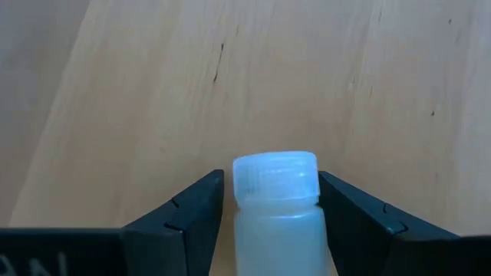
Q1. In this photo, which way must the white cap at pixel (275, 175) travel vertically to reach the white medicine bottle: up or down?
A1. down

Q2. Is the white cap at pixel (275, 175) skinnier than 0.029 m?
A2. Yes.

